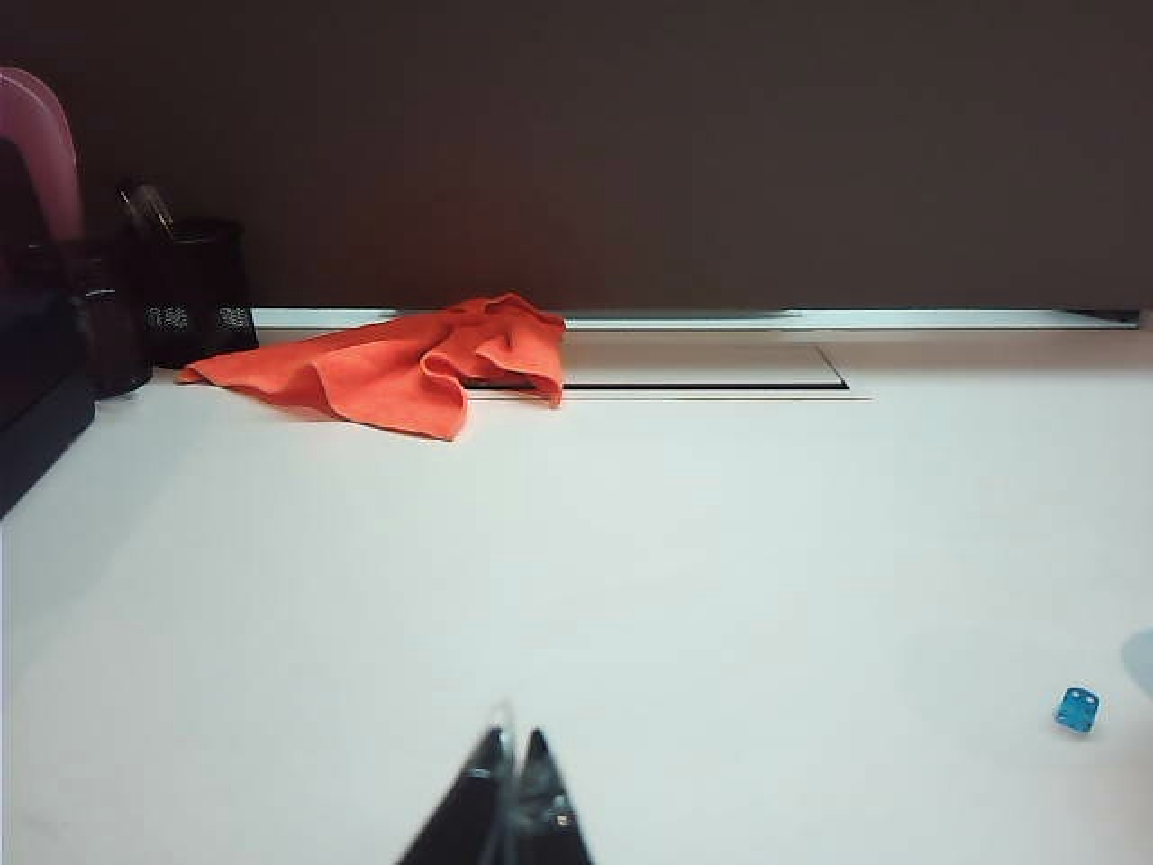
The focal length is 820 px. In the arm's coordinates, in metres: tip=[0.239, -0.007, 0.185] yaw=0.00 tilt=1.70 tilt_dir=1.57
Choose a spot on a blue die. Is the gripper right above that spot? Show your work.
Blue die: pixel (1080, 709)
Going straight down, the gripper lands: below the picture
Offset right in the picture ≈ 0.190 m
Offset up in the picture ≈ 0.181 m
Picture right, in the arm's axes = (cos(yaw), sin(yaw)) = (cos(0.00), sin(0.00)) = (1.000, 0.000)
Picture up, in the arm's axes = (-sin(yaw), cos(yaw)) = (0.000, 1.000)
Move = offset right × picture right + offset up × picture up = 0.190 × (1.000, 0.000) + 0.181 × (0.000, 1.000) = (0.190, 0.181) m
Goal = tip + move = (0.239, -0.007) + (0.190, 0.181) = (0.429, 0.174) m
Distance to move = √(0.190² + 0.181²) = 0.262 m
Lined up (within 0.02 m)? 0.262 ≥ 0.02, so no
